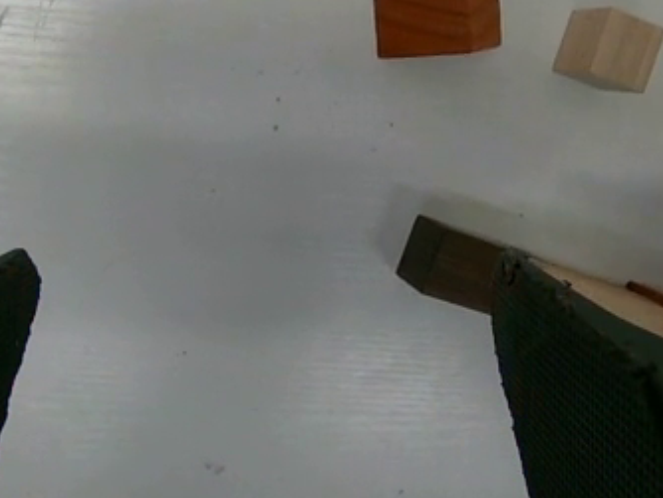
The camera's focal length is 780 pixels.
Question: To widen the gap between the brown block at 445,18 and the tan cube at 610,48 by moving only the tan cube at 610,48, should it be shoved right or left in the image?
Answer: right

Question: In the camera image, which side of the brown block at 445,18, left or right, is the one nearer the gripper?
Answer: left

